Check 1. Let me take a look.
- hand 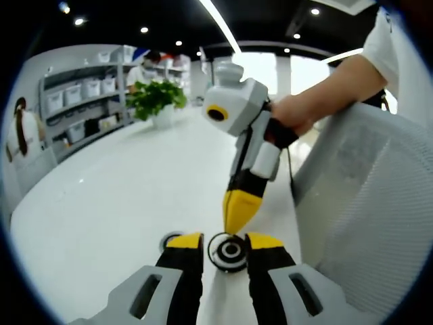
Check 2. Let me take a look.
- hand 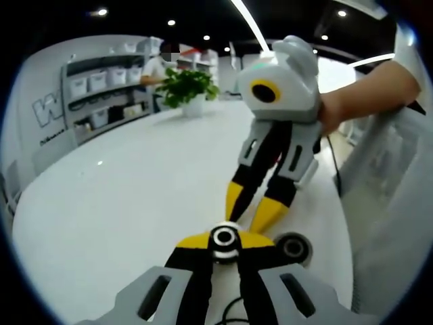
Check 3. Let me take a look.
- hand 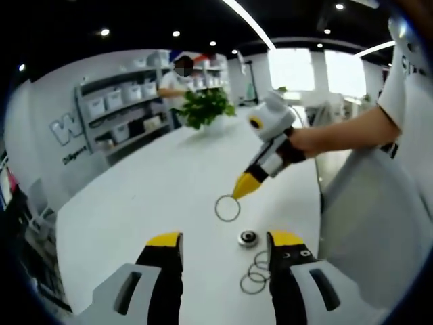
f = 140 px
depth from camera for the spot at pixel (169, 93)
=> 134.3 cm.
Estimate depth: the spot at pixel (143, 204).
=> 42.7 cm.
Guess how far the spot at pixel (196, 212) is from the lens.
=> 36.6 cm.
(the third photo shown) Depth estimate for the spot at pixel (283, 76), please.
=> 390.5 cm.
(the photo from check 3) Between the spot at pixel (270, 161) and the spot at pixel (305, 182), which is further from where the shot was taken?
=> The spot at pixel (305, 182).
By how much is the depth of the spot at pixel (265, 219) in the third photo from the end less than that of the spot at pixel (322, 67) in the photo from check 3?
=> 281.8 cm.
